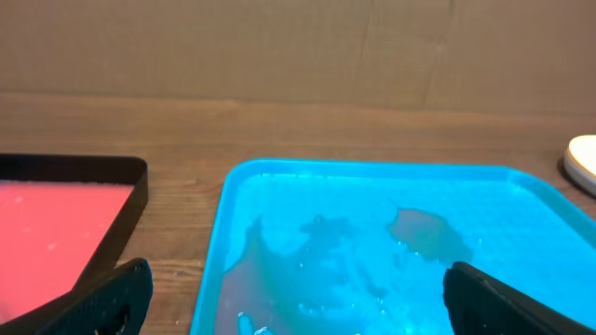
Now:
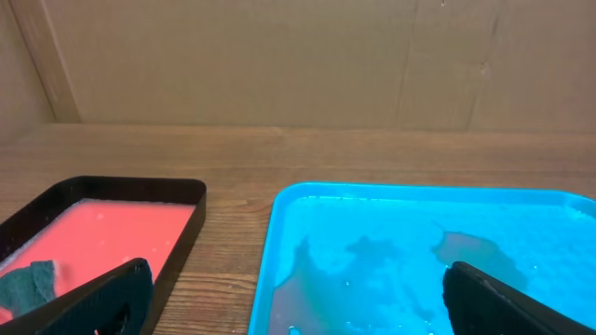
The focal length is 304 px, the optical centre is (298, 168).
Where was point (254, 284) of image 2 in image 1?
[201, 270]
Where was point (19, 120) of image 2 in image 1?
out of view
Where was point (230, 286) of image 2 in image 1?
[175, 273]
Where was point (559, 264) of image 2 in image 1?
[500, 237]
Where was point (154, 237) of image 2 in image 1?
[86, 223]
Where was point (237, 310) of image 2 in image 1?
[183, 299]
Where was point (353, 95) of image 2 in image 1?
[311, 68]
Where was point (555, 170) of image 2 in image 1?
[500, 148]
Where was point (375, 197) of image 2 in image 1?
[331, 175]
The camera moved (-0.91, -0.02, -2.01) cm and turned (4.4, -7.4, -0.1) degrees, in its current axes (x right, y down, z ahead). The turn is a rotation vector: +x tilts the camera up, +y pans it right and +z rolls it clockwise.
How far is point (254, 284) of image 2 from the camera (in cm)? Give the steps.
Same point in image 1: (201, 270)
Lens distortion: small
With the camera's turn undone = (201, 270) rotated by (-4.4, 7.4, 0.1) degrees = (240, 293)
Parallax in x = 240 - 254 = -14 px
Pixels from centre = 240 - 298 = -58 px
Depth = (focal length * move right - pixels from centre * move ahead) / parallax = (304 * (-0.91) - (-58) * (-2.01)) / (-14) = (-276.64 - 116.58) / (-14) = -393.22 / (-14) = 28.1 cm
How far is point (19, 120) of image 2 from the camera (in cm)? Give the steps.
Same point in image 1: out of view, so can't triangulate
Estimated depth ≈ 58.7 cm
